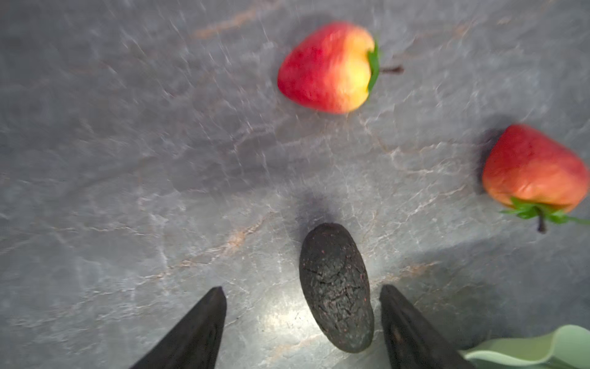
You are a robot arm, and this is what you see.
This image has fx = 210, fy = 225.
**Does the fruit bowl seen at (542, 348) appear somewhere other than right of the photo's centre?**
no

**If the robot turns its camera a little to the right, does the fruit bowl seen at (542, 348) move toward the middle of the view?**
yes

